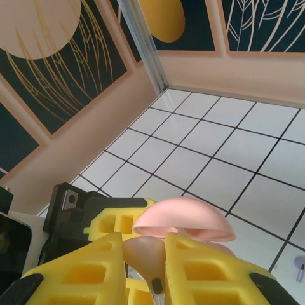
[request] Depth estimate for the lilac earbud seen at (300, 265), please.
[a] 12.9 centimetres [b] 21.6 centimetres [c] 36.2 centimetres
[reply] c
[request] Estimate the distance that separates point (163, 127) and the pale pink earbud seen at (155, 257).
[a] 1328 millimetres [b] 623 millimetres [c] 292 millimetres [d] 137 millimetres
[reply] b
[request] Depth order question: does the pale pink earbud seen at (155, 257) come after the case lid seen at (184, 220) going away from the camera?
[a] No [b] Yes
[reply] a
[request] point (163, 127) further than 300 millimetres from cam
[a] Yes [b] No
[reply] a
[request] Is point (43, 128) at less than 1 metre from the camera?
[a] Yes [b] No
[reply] a
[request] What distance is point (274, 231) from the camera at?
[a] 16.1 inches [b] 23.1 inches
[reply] a
